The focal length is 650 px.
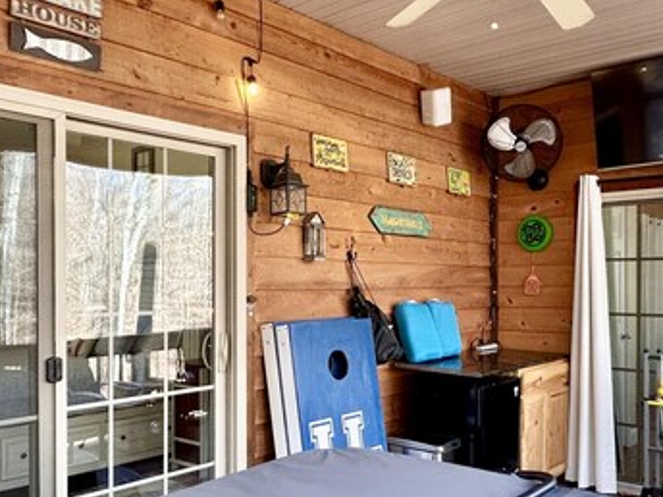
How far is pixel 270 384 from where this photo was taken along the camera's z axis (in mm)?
3148

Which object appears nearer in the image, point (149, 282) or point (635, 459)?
point (149, 282)

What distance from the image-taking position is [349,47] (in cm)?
377

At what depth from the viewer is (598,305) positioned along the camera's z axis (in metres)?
4.14

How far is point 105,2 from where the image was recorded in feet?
8.79

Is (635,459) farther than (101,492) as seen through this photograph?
Yes

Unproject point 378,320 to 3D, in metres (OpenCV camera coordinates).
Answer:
(0.28, 0.42, 3.70)

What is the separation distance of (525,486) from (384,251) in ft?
7.54

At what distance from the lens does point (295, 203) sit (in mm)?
3240

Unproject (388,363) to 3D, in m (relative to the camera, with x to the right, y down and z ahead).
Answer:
(0.34, 0.68, 3.78)

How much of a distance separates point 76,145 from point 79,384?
3.14 ft

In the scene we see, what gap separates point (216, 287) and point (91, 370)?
0.69 meters

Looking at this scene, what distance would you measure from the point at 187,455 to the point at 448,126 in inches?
109

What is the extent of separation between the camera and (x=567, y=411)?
4250 millimetres

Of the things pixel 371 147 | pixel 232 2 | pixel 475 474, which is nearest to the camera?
pixel 475 474

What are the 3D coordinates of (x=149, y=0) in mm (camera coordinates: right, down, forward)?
(-760, -1032, 2827)

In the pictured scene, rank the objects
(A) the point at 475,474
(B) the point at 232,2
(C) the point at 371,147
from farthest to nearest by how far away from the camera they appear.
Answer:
(C) the point at 371,147 → (B) the point at 232,2 → (A) the point at 475,474

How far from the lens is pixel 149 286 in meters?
2.89

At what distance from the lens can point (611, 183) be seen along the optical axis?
4.31 meters

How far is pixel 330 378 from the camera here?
3.33m

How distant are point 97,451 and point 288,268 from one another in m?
1.26

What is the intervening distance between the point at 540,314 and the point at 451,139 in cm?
139

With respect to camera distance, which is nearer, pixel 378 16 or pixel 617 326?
pixel 378 16
